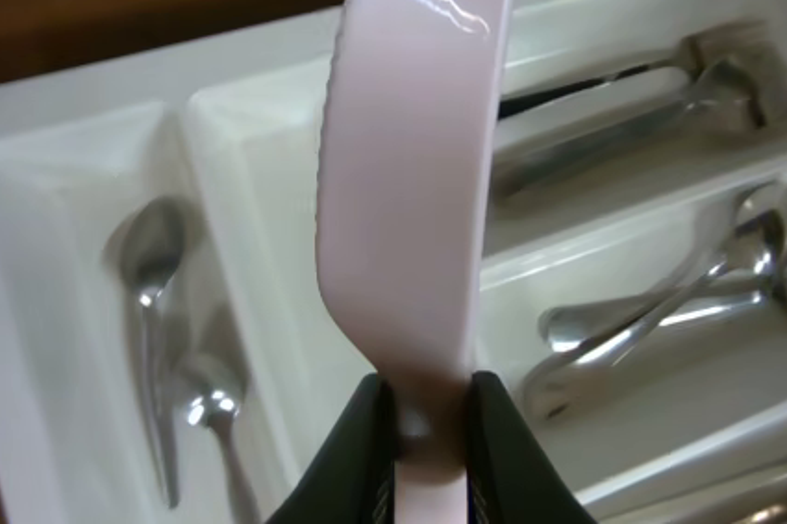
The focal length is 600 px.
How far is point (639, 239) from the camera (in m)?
0.310
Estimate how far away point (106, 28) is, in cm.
27.7
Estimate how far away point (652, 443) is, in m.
0.259
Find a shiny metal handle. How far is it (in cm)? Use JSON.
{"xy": [573, 323], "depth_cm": 29.7}
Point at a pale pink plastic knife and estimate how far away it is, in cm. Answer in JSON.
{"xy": [374, 165], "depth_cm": 7.5}
